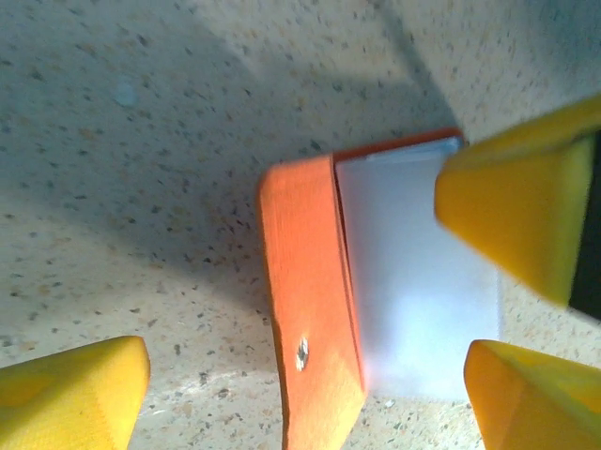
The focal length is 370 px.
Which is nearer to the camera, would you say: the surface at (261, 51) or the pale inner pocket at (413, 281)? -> The surface at (261, 51), it seems.
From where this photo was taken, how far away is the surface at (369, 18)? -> 0.156 metres or so.
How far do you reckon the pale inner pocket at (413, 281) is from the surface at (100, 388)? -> About 0.127 metres.
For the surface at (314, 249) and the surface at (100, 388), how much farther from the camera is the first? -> Something like 0.066 metres.
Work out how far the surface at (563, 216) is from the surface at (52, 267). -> They're about 0.145 metres apart.
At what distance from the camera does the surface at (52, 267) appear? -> 0.122 metres.
